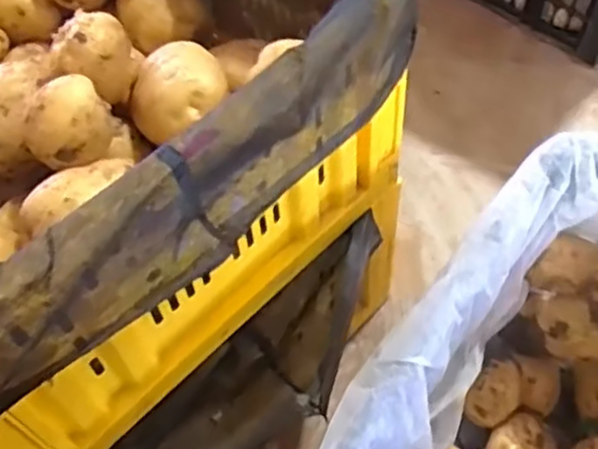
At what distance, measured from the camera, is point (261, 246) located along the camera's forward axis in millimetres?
540

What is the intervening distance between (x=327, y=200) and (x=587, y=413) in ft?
1.14

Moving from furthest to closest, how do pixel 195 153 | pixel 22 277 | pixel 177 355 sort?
1. pixel 177 355
2. pixel 195 153
3. pixel 22 277

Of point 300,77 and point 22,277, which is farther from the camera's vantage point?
point 300,77

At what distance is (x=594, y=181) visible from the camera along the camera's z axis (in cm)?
53.7

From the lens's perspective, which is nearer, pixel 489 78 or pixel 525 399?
pixel 525 399

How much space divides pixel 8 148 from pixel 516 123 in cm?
68.5

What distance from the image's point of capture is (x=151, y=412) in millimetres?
526

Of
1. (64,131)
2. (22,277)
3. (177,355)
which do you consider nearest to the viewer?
(22,277)

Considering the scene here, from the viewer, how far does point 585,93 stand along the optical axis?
3.172 ft

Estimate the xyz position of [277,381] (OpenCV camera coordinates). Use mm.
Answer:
(-19, 140, 619)

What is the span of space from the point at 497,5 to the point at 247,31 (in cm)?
61.7

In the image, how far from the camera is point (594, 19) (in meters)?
0.96

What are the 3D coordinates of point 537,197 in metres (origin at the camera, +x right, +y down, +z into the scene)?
(0.188, -0.021, 0.534)

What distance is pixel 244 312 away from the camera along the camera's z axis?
55.5 cm

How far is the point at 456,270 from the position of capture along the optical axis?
1.632 feet

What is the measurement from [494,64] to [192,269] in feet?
2.43

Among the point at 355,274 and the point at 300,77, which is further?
the point at 355,274

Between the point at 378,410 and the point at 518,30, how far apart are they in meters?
0.79

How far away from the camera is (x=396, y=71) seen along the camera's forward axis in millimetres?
476

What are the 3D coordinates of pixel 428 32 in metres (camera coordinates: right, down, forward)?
(0.204, -0.301, 1.057)

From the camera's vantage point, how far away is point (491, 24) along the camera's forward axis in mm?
1061

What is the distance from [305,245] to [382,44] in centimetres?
18.8
